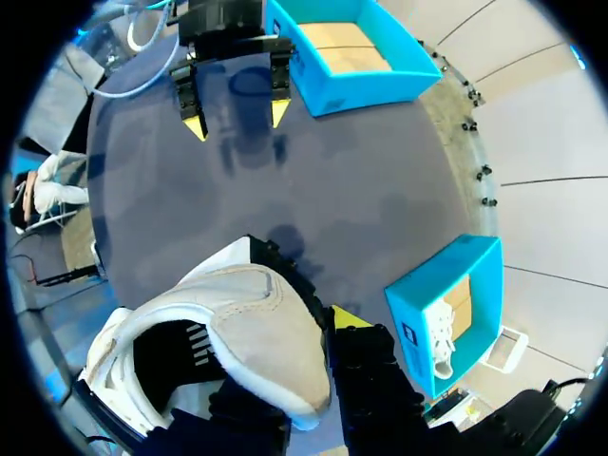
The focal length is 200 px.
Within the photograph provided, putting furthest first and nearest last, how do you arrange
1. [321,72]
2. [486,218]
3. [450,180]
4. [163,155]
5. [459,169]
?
[486,218], [459,169], [450,180], [163,155], [321,72]

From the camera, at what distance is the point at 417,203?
43.3 cm

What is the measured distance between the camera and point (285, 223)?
37.7 centimetres

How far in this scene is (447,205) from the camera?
45.5cm

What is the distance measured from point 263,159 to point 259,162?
1.1 centimetres

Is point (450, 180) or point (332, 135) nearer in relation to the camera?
point (332, 135)

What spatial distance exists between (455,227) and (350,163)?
35.0cm

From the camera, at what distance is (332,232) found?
0.396m

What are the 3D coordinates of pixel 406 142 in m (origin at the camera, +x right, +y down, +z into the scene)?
(0.215, -0.224, 0.419)

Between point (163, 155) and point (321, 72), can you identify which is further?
point (163, 155)

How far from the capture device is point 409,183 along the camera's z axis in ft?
1.398

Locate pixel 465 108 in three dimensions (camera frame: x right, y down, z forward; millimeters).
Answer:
(1627, -1381, 1432)

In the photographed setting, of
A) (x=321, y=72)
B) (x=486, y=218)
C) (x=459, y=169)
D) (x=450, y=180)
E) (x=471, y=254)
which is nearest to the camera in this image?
(x=321, y=72)

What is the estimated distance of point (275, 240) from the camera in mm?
375

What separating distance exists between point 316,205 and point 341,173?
8.5 centimetres

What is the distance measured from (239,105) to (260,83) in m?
0.077

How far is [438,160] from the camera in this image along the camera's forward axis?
1.451 ft

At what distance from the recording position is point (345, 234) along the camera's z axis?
1.318 ft

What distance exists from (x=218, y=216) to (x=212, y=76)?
352 mm

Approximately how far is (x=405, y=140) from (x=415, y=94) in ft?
0.450

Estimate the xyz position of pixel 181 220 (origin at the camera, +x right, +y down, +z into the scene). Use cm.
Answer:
(-27.3, -2.6, 33.5)

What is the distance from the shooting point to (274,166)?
0.366 meters

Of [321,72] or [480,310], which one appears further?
[480,310]
